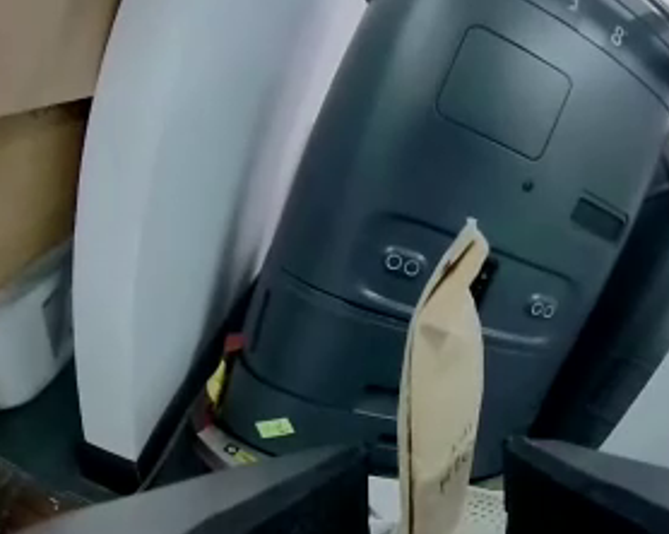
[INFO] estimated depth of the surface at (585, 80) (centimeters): 36.5
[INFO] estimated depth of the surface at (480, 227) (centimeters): 44.5
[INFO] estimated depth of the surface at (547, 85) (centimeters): 37.1
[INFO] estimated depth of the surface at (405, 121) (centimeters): 41.3
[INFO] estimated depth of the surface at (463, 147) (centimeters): 41.2
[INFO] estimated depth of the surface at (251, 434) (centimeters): 60.4
